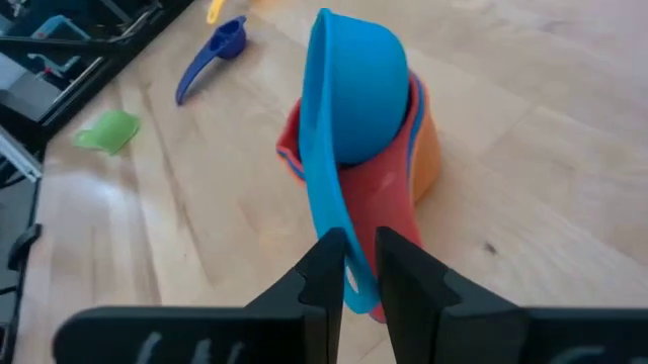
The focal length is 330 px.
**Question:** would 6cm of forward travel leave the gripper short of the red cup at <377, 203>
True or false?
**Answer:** False

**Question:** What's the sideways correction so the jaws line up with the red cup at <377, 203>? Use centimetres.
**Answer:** right: 1.1

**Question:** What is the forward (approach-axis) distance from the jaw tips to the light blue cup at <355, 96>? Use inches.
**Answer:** 1.5

